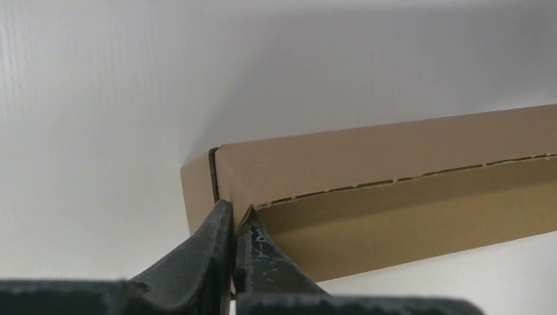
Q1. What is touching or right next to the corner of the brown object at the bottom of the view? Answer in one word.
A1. Gripper

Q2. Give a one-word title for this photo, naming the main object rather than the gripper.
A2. Box

Q3. Between the box at <430, 187> and the spot at <354, 114>, how far is it?
A3. The distance separating the spot at <354, 114> and the box at <430, 187> is roughly 19.9 centimetres.

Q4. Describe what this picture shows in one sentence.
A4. A dark gripper is at the corner of a brown cardboard box on a plain pale surface.

Q5. Work out how far the box at <430, 187> is from the camera's viewpoint.
A5. Relative to the camera, the box at <430, 187> sits at a depth of 18.4 centimetres.

